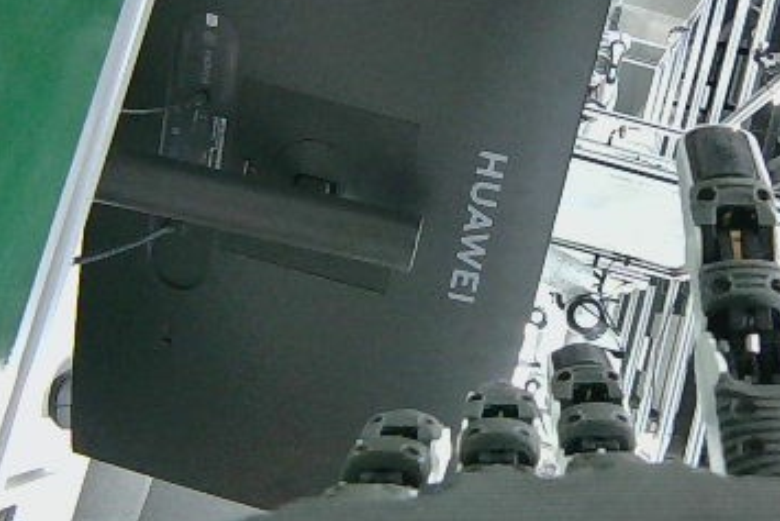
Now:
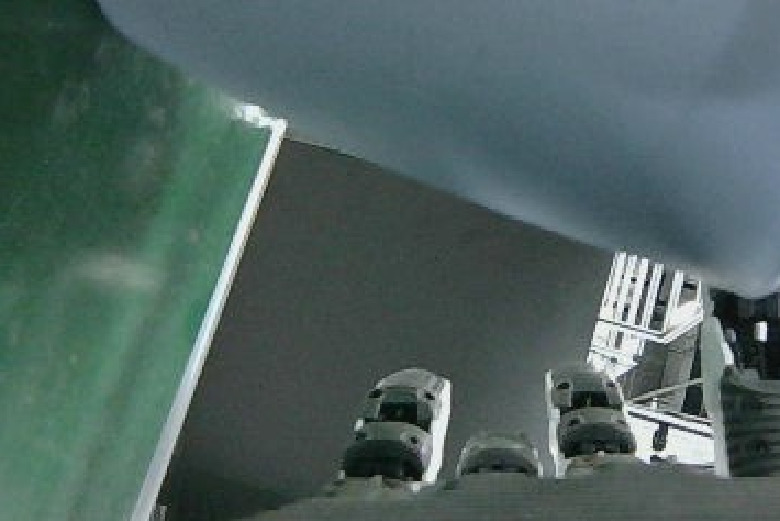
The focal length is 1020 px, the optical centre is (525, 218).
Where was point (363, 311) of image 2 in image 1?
out of view
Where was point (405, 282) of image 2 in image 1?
out of view
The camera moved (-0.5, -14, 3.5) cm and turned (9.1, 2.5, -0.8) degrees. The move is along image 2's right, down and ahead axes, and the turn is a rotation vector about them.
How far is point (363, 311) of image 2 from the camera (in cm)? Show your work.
Match in image 1: out of view, so can't triangulate
Depth by eye ~ 60.5 cm
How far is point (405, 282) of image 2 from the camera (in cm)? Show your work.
Match in image 1: out of view, so can't triangulate
Depth by eye ~ 60.1 cm
